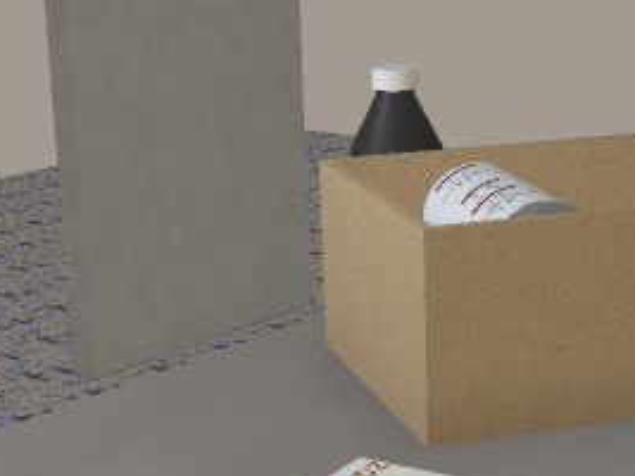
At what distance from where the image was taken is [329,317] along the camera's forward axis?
105.9cm

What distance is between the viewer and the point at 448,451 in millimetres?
881

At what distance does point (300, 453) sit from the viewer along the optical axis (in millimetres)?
887

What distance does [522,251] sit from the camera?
0.876 metres

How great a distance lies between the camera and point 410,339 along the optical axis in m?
0.898

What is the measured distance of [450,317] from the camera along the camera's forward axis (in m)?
0.873

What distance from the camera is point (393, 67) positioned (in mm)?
1083
